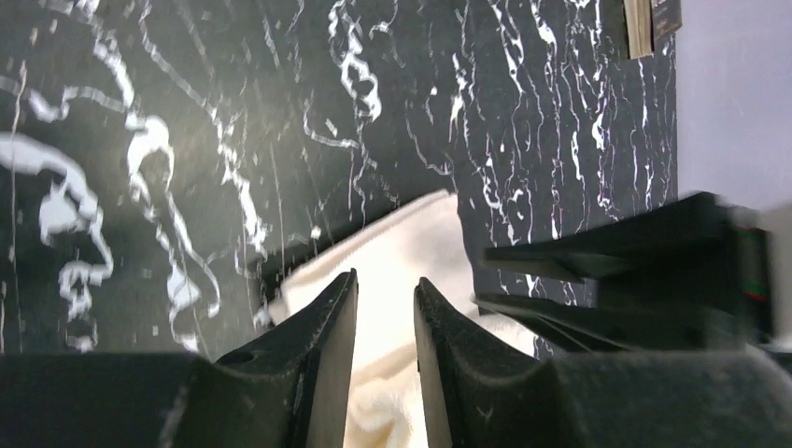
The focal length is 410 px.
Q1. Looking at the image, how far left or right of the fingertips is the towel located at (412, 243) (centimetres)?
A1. 1.8 centimetres to the right to line up with the towel located at (412, 243).

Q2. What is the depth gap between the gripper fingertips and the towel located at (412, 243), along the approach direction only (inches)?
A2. Around 3.6 inches to go.

